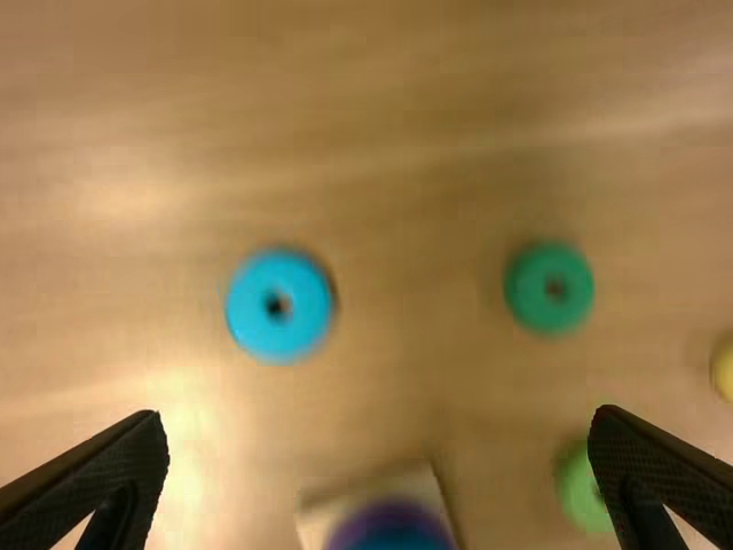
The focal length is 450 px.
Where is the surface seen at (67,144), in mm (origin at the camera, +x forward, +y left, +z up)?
(261, 179, 75)

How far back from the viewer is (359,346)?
27.8cm

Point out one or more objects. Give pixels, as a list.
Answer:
- purple ring [381, 517]
- light blue ring [250, 304]

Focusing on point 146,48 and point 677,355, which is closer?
point 146,48

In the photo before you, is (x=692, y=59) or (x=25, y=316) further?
(x=692, y=59)

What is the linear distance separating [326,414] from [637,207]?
0.25 m

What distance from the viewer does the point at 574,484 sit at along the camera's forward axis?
0.894 feet

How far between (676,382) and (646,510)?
296mm

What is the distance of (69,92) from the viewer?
262 millimetres

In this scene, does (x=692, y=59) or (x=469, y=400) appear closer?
(x=469, y=400)

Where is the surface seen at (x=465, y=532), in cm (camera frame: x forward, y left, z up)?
(28.2, -6.0, -16.5)

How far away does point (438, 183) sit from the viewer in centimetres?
28.9

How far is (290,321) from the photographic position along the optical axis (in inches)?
10.08

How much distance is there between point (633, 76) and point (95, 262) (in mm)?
374

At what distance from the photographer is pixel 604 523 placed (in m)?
0.27

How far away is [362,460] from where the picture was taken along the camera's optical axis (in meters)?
0.28

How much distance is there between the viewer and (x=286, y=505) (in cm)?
26.9

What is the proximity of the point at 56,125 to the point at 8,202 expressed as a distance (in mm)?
52
